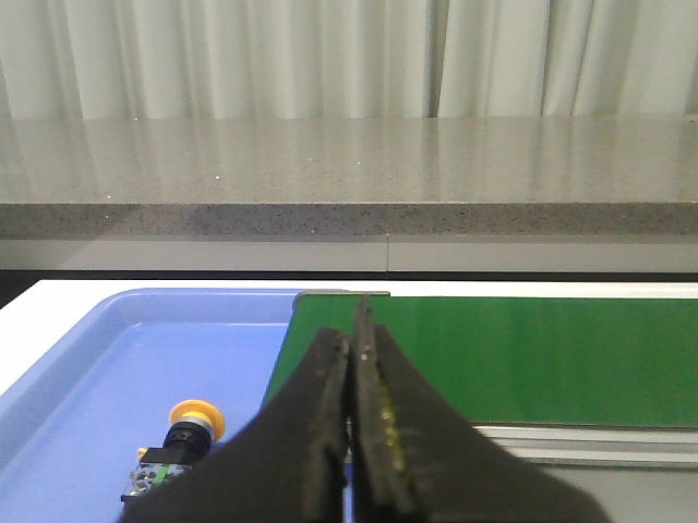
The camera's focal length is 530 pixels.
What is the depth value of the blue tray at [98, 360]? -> 48.0 cm.
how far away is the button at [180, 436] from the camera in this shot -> 34.6 cm.
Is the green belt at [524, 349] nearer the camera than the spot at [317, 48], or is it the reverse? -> The green belt at [524, 349].
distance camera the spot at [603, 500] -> 32.0 cm.
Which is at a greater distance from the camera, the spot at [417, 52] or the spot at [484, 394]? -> The spot at [417, 52].
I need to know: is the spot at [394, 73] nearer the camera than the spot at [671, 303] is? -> No.
